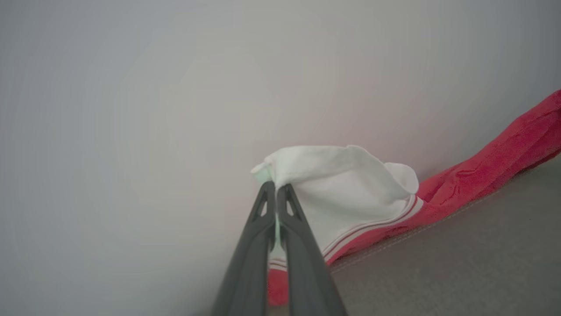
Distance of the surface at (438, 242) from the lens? 21.4 centimetres
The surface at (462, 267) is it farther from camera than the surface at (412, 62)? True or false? false
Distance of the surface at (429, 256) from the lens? 20.4 centimetres
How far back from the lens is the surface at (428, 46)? 25.0 centimetres
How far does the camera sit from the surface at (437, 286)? 17.8 centimetres
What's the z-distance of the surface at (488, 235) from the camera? 20.0 centimetres
